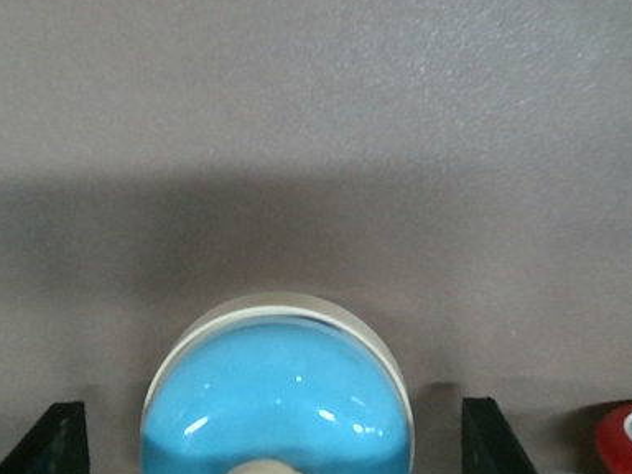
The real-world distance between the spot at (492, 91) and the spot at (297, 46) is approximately 4.7 cm.
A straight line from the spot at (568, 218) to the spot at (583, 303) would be 2.1 cm long.
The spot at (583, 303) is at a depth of 15.2 cm.
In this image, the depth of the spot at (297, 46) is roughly 14.5 cm.
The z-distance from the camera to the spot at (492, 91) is 14.5 cm.
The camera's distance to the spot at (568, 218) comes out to 14.9 cm.
